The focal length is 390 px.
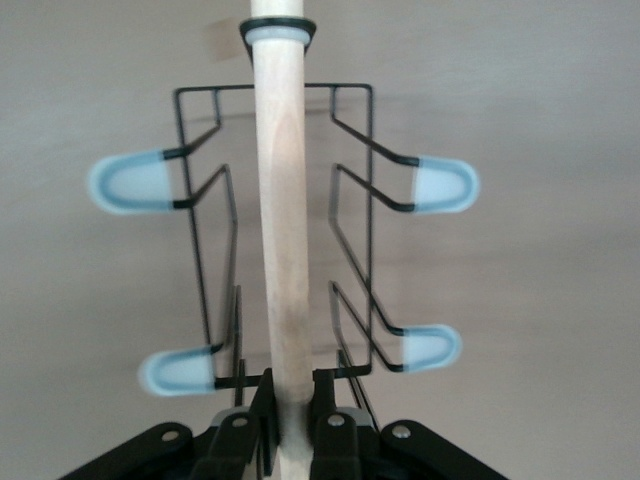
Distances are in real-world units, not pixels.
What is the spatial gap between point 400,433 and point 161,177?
111 mm

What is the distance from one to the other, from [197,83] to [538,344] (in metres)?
0.41

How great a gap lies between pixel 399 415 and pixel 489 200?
0.791 ft

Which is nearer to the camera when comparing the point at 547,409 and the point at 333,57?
the point at 333,57

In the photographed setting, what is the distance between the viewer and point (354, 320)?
38.4 centimetres

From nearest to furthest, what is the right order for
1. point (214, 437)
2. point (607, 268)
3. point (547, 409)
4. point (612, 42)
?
point (214, 437) < point (612, 42) < point (607, 268) < point (547, 409)

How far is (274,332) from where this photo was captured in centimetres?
12.6

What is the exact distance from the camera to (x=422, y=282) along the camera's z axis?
1.220 feet

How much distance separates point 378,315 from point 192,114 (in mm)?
253

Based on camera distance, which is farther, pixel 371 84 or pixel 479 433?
pixel 479 433

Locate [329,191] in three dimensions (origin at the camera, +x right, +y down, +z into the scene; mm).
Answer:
(6, -48, 352)

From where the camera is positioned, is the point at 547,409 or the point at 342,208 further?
the point at 547,409

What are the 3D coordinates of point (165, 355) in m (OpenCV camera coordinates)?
(-0.062, 0.044, 0.152)

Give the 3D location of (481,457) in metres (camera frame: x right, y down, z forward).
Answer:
(0.174, 0.235, 0.423)

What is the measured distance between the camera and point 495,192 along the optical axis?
0.35 metres

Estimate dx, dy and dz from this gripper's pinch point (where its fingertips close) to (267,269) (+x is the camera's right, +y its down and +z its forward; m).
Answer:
(-0.007, -0.054, -0.042)

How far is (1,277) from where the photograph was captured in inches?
15.16

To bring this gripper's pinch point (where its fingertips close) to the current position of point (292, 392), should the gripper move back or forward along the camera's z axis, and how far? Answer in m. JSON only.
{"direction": "back", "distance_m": 0.033}

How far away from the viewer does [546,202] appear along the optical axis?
348 millimetres

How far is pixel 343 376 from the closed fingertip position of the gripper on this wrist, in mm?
181

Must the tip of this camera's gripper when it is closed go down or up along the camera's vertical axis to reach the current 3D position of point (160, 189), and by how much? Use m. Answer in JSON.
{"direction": "up", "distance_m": 0.081}

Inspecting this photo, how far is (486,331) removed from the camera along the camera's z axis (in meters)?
0.38

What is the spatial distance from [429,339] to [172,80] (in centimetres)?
30.5

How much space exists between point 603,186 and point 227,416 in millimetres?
372

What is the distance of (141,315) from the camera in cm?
39.1

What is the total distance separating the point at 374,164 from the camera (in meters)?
0.34

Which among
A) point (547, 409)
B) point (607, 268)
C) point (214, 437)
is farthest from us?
point (547, 409)
